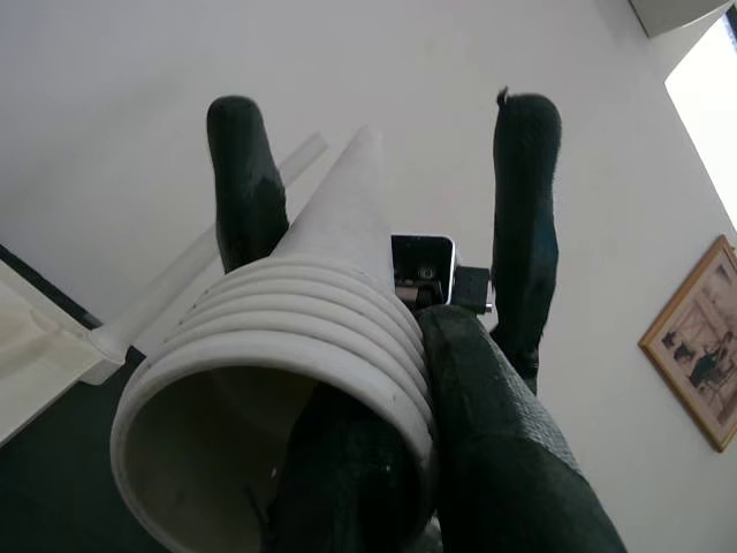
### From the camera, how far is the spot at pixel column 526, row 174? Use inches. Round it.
The spot at pixel column 526, row 174 sits about 4 in away.

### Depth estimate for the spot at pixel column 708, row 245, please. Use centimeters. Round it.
Approximately 122 cm.

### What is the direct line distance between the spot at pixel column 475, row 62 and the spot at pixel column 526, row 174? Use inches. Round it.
I'd say 33 in.

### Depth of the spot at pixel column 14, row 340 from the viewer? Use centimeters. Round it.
That's 39 cm.

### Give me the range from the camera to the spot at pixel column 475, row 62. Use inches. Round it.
Estimated at 34 in.

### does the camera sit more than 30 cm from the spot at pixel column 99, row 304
yes

